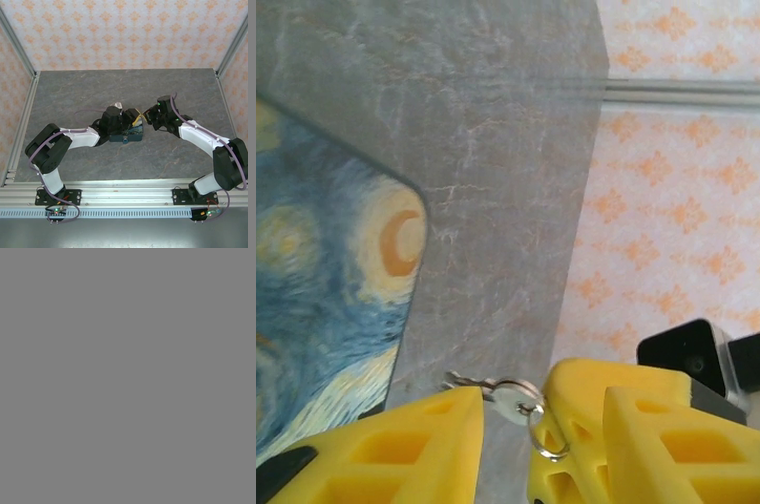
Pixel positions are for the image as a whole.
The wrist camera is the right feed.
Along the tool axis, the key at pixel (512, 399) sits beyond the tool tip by 1 cm.
